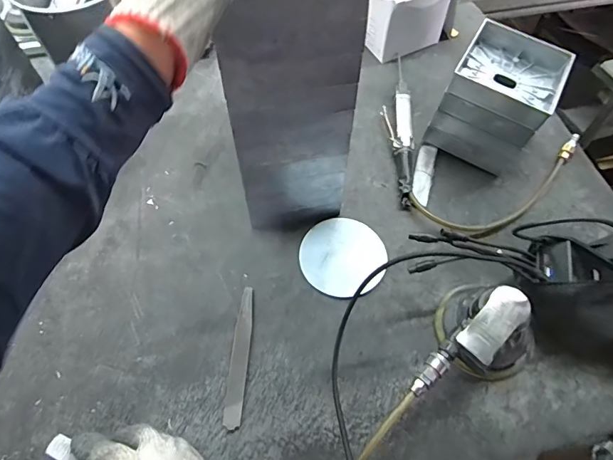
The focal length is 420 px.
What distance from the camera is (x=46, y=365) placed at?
499 mm

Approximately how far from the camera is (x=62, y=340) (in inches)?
20.31

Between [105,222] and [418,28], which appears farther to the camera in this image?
[418,28]

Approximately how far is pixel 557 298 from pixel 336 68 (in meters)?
0.353

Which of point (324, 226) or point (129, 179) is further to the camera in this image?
point (129, 179)

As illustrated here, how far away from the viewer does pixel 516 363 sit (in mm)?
499

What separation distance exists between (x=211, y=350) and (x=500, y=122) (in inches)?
19.16

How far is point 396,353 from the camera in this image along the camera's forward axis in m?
0.507

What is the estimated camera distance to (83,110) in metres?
0.248

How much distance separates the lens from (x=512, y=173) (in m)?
0.655

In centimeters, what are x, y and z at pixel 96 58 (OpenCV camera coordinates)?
(-12.7, -10.4, 24.9)

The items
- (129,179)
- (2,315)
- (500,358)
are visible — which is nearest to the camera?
(2,315)

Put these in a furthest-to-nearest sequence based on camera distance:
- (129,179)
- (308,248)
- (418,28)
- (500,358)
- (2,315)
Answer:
(418,28) > (129,179) > (308,248) > (500,358) > (2,315)

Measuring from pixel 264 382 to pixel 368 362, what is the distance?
0.126 meters

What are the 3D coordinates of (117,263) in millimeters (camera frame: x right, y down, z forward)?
(-263, 46, 574)

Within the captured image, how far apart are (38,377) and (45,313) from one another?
3.20 inches

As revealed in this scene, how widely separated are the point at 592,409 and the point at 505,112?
14.69 inches

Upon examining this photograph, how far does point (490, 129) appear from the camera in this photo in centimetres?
59.0

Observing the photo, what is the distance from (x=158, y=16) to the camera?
0.851 feet

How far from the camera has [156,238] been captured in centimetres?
59.3

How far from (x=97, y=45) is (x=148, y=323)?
0.369 meters

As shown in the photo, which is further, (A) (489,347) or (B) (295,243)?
(B) (295,243)

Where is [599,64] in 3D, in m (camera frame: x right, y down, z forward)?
(0.856, -0.484, 1.229)
